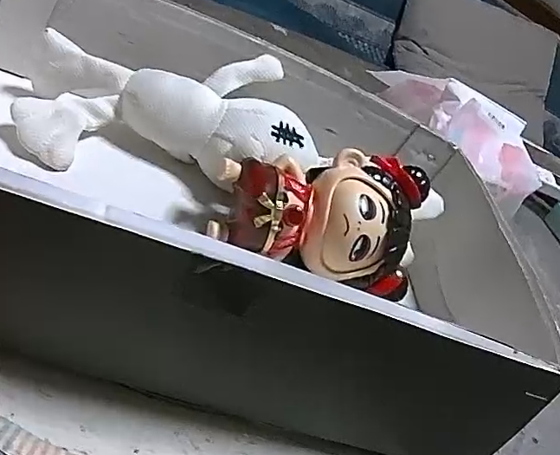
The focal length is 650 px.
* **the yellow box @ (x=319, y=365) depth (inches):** Yellow box not found.
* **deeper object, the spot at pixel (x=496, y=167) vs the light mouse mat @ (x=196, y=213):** Light mouse mat not found.
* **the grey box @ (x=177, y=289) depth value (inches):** 7.3
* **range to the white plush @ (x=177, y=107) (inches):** 12.2
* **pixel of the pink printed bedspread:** Not in this picture.
